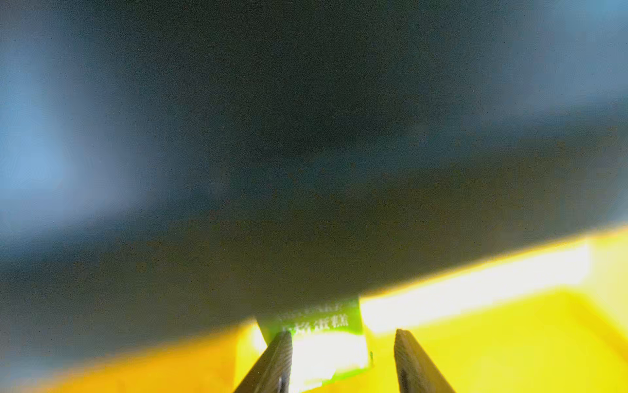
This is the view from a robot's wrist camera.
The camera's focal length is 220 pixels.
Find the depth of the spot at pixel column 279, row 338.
Around 0.083 m
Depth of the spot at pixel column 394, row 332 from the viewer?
Around 0.197 m
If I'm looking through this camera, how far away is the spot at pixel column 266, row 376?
Around 0.065 m
